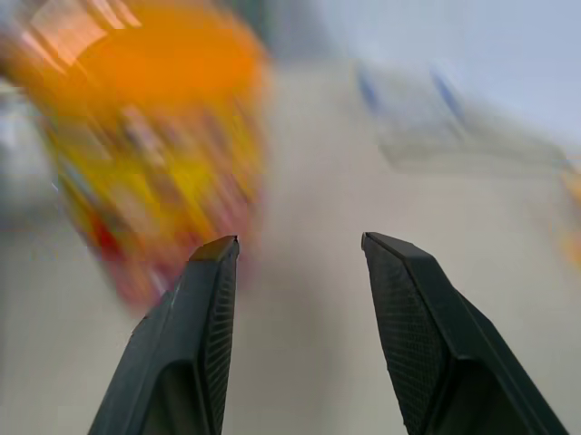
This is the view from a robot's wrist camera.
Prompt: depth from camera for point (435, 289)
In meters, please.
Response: 0.068 m

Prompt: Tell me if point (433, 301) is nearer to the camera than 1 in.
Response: nope

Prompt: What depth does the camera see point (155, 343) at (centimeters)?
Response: 6.1 cm

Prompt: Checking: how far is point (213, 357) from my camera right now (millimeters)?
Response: 65 mm

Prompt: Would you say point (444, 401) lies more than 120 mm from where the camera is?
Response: nope

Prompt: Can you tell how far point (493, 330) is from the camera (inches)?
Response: 2.5 in

